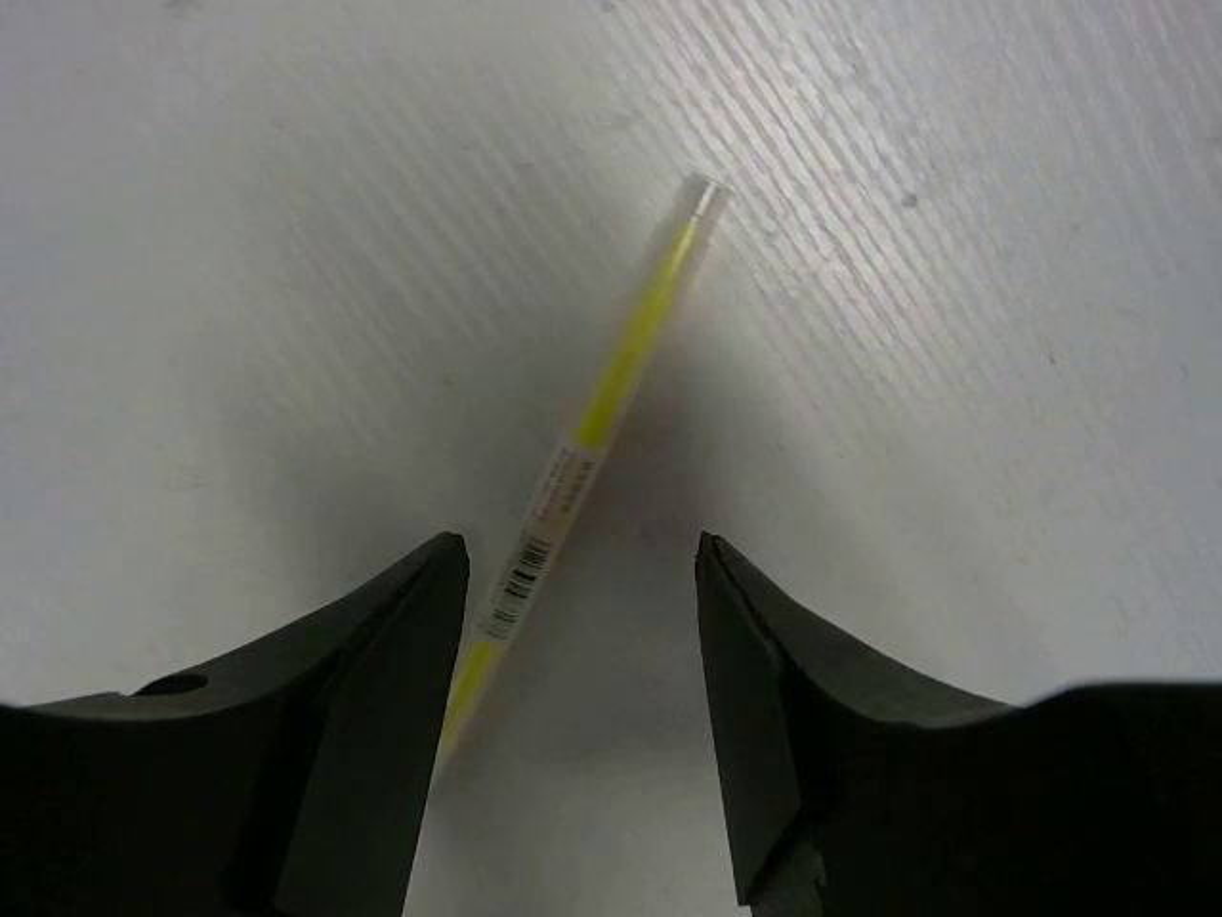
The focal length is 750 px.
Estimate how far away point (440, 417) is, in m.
0.153
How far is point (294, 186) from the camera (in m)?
0.143
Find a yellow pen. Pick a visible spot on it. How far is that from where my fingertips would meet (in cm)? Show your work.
Where the fingertips would meet: pixel (579, 553), depth ~ 14.9 cm
Yellow pen: pixel (579, 457), depth ~ 15.1 cm
Forward = object depth - fingertip depth = 15.1 - 14.9 = 0.2 cm
Right of the fingertips ~ 0.0 cm
Down from the fingertips ~ -1.9 cm
Straight-line distance = sqrt(forward**2 + right**2 + down**2) = sqrt(0.2**2 + 0.0**2 + (-1.9)**2) = 1.9 cm
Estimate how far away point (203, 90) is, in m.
0.139
